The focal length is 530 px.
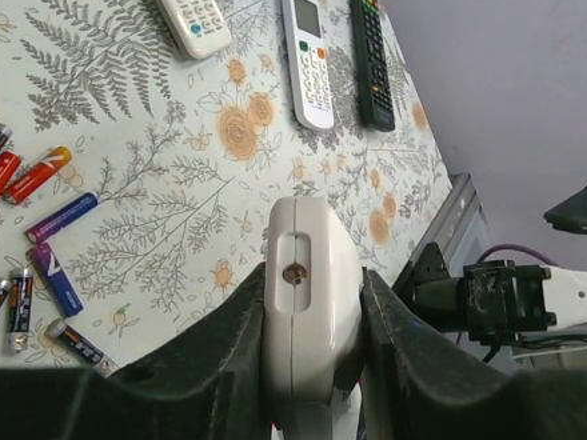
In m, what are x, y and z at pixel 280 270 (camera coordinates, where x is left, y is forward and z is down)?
(0.003, 0.110, 0.010)

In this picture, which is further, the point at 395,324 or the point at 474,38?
the point at 474,38

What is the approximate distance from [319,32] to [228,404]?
49.3 centimetres

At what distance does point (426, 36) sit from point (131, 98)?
50.8 cm

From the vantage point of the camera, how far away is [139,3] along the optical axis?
378mm

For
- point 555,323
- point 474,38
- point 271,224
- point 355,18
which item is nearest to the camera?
point 271,224

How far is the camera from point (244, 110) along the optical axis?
445mm

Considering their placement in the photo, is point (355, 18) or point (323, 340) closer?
point (323, 340)

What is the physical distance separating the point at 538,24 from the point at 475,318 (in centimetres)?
39.5

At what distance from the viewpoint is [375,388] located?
3.59 inches

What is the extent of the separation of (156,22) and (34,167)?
15.3cm

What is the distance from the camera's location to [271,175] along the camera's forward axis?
18.01 inches

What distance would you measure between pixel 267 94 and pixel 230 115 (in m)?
0.057

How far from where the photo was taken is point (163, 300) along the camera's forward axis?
353mm

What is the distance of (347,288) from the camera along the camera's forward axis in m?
0.112

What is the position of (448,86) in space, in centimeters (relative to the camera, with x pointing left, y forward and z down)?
(-22.7, 74.9, -19.6)

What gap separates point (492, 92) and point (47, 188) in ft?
2.019

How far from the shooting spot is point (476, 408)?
0.139ft

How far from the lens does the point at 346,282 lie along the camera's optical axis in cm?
11.2

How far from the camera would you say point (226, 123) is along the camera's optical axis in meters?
0.425

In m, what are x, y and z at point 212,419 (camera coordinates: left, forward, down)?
(0.009, 0.061, 0.023)

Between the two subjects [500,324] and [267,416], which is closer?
[267,416]

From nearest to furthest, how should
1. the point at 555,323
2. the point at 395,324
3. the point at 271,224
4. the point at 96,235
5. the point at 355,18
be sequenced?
1. the point at 395,324
2. the point at 271,224
3. the point at 96,235
4. the point at 555,323
5. the point at 355,18
